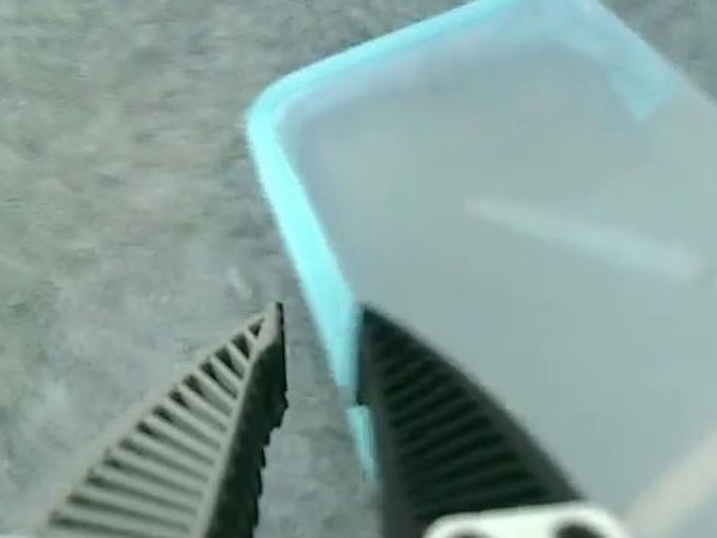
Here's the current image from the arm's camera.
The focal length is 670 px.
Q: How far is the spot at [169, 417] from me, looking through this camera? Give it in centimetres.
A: 10.2 centimetres
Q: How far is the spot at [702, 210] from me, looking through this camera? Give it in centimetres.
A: 21.8 centimetres
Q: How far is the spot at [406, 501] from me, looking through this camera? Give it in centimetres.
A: 8.5 centimetres
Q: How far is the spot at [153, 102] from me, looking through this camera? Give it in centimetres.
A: 23.9 centimetres
